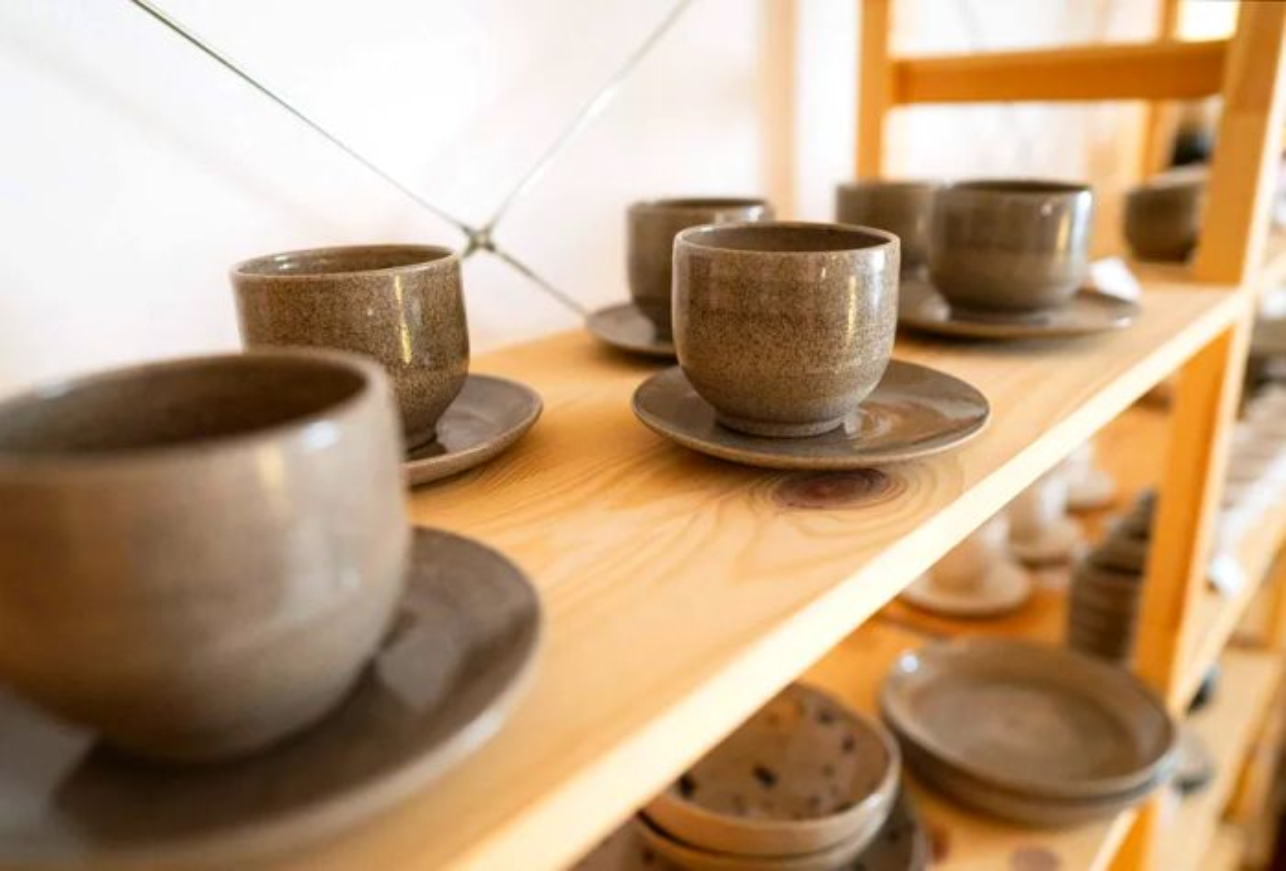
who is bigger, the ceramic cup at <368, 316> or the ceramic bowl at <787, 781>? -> the ceramic bowl
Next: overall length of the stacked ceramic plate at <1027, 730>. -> 7.3 in
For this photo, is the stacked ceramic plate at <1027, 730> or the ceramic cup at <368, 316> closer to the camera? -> the ceramic cup
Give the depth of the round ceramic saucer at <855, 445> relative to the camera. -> 21.6 in
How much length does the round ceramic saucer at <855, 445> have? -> 5.4 in
